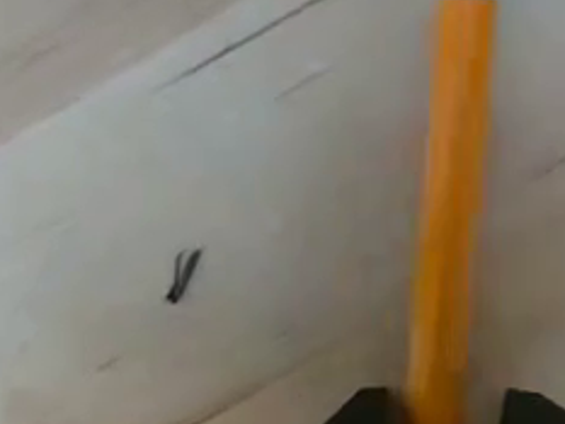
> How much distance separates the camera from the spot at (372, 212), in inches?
3.7 in
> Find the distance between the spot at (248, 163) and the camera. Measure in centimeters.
9.9 cm
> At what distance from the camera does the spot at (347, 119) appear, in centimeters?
9.6 cm
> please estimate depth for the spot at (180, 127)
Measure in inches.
4.0 in
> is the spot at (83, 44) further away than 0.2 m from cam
no
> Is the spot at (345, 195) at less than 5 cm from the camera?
no
